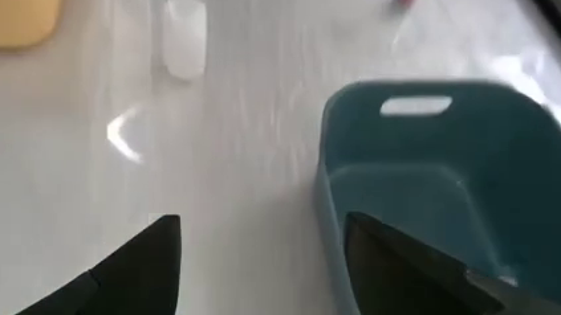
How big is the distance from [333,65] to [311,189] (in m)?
0.129

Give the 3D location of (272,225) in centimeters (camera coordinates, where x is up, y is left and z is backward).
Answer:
(-4.6, 0.6, -28.9)

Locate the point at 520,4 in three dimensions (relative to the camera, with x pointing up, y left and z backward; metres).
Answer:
(0.160, -0.249, -0.483)

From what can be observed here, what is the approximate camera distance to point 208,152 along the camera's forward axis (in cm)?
31.1

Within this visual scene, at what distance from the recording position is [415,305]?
0.078 meters

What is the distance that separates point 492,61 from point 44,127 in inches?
15.44

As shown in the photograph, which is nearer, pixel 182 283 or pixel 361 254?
pixel 361 254

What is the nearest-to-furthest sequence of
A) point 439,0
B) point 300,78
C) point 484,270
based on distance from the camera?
1. point 484,270
2. point 300,78
3. point 439,0

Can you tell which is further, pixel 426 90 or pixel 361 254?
pixel 426 90

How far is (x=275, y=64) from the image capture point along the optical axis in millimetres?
373

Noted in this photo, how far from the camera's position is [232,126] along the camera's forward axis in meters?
0.328

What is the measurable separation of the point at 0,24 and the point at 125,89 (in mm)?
102

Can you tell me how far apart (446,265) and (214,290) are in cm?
20.0

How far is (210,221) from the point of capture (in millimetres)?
281

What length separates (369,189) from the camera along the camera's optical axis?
31.3 cm

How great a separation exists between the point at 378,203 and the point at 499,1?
303 millimetres

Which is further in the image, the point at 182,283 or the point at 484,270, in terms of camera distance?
the point at 484,270

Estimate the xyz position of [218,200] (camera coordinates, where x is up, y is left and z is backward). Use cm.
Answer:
(-2.9, 4.3, -29.1)

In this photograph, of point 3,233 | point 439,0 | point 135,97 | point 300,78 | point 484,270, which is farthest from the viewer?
point 439,0

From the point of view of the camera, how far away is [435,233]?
1.000ft

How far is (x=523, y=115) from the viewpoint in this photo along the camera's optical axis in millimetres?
287

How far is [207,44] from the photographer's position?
373 mm

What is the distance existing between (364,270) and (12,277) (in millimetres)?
229
